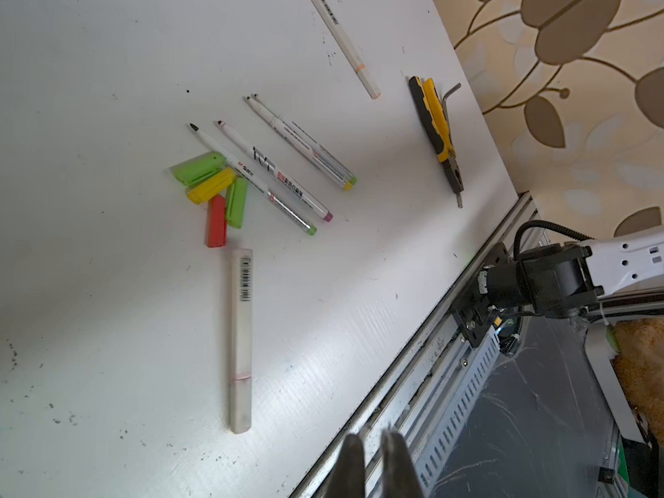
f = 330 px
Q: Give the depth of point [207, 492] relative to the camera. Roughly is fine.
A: 24 centimetres.
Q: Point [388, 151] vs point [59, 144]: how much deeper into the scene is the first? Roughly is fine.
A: 19 centimetres.
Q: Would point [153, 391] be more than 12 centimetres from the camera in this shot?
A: Yes.
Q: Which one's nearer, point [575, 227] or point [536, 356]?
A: Point [536, 356].
